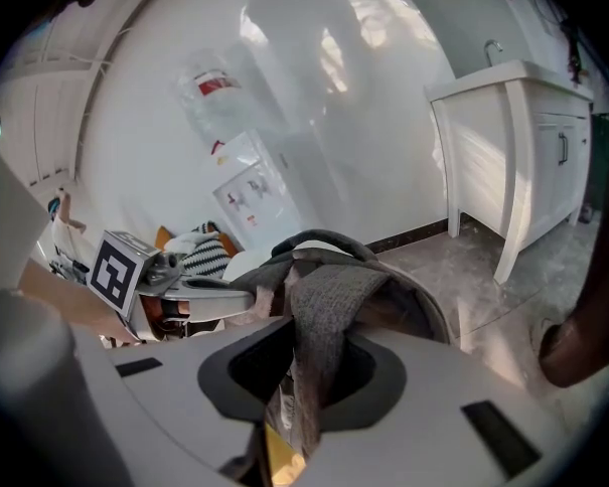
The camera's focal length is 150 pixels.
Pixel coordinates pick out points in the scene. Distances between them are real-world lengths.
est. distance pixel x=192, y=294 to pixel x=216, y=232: 91.3 centimeters
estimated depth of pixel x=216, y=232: 91.0 centimeters
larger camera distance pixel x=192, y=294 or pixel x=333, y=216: Pixel x=333, y=216
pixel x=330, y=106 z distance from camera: 52.7 centimeters
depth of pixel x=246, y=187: 47.5 centimeters
